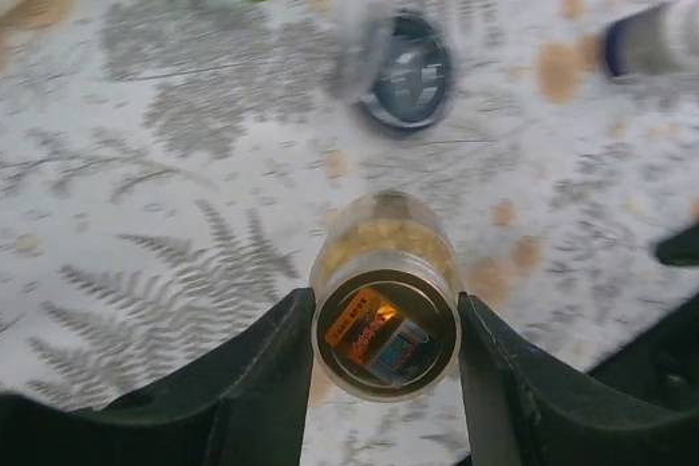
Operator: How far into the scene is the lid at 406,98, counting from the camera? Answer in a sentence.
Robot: The distance between the lens and the lid at 406,98 is 13.0 inches.
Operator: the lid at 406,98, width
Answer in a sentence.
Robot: A grasp on the lid at 406,98 requires a jaw opening of about 1.8 inches.
